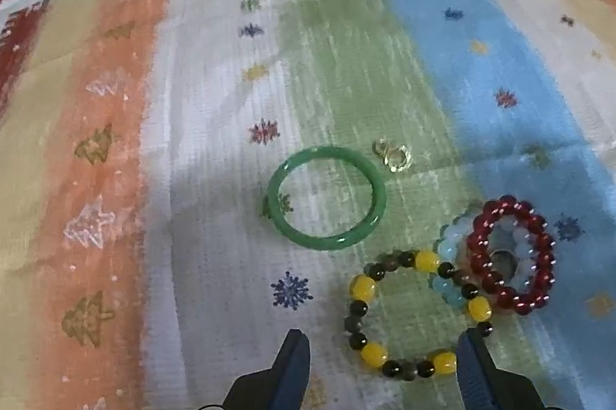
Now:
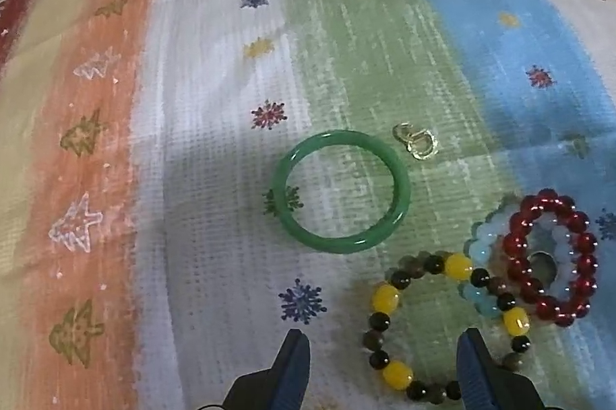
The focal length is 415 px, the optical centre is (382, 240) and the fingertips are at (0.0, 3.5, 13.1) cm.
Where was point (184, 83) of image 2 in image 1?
[189, 102]
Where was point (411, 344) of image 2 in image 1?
[387, 328]
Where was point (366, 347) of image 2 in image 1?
[347, 330]
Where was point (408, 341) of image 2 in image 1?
[383, 326]
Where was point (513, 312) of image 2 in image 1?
[476, 300]
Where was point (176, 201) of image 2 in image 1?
[182, 204]
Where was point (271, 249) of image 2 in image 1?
[265, 246]
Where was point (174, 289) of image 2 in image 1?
[179, 280]
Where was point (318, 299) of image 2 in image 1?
[305, 289]
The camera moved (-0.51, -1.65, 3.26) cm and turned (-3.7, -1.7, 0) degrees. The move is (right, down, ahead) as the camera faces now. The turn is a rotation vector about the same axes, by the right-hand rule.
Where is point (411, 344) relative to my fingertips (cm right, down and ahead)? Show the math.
In image 1: (387, 328)
Lens distortion: small
Without the rotation = (387, 328) rotated by (3.7, 1.7, 0) degrees = (399, 300)
Disparity in y = 300 - 344 = -44 px
Pixels from centre = 300 - 240 = 60 px
Depth = (focal length * move down - pixels from centre * move ahead) / disparity = (415 * (-1.65) - 60 * 3.26) / (-44) = (-684.75 - 195.6) / (-44) = -880.35 / (-44) = 20.0 cm
Right of the camera = (x - centre x) * depth / focal length = (411 - 382) * 20.0 / 415 = 1.4 cm
Down from the camera = (y - centre y) * depth / focal length = (344 - 240) * 20.0 / 415 = 5.0 cm
From the fingertips = (right, down, depth) - fingertips = (1.4, 5.0, 20.0) - (0.0, 3.5, 13.1) = (1.4, 1.5, 6.9) cm
Is that point where the fingertips would close? no
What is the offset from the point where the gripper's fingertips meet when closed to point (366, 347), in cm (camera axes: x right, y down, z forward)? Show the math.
In image 1: (347, 330)
Lens distortion: small
Without the rotation = (347, 330) rotated by (3.7, 1.7, 0) degrees = (360, 302)
Disparity in y = 302 - 347 = -45 px
Pixels from centre = 302 - 240 = 62 px
Depth = (focal length * move down - pixels from centre * move ahead) / disparity = (415 * (-1.65) - 62 * 3.26) / (-45) = (-684.75 - 202.12) / (-45) = -886.87 / (-45) = 19.7 cm
Right of the camera = (x - centre x) * depth / focal length = (366 - 382) * 19.7 / 415 = -0.8 cm
Down from the camera = (y - centre y) * depth / focal length = (347 - 240) * 19.7 / 415 = 5.1 cm
From the fingertips = (right, down, depth) - fingertips = (-0.8, 5.1, 19.7) - (0.0, 3.5, 13.1) = (-0.8, 1.6, 6.6) cm
Is that point where the fingertips would close? no
